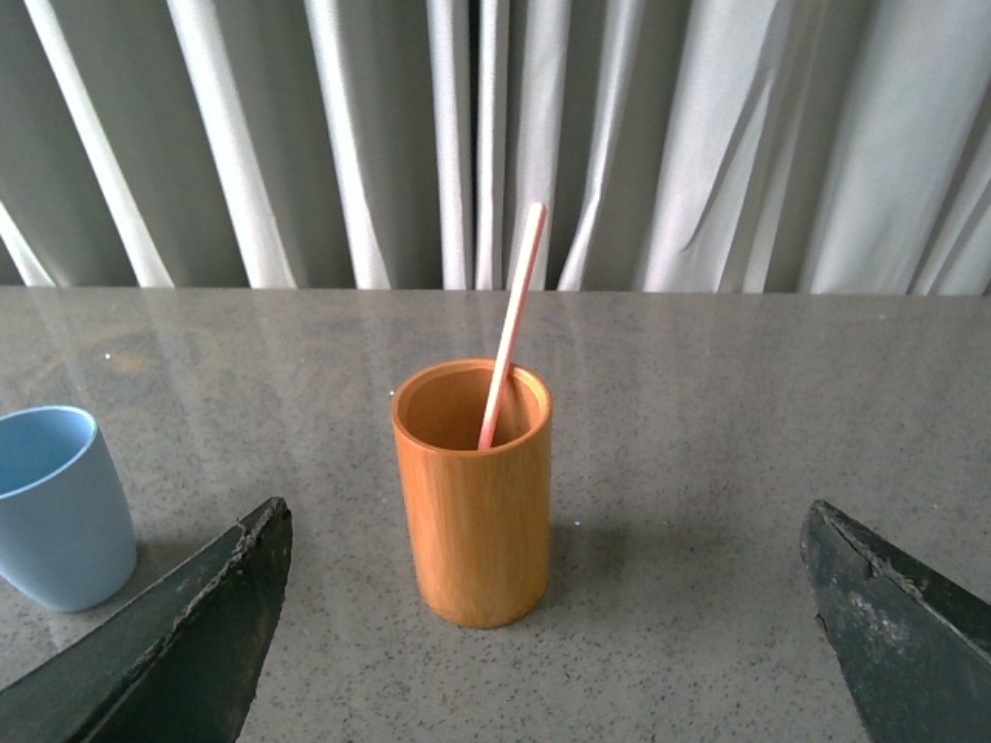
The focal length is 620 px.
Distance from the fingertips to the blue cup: 32.6 cm.
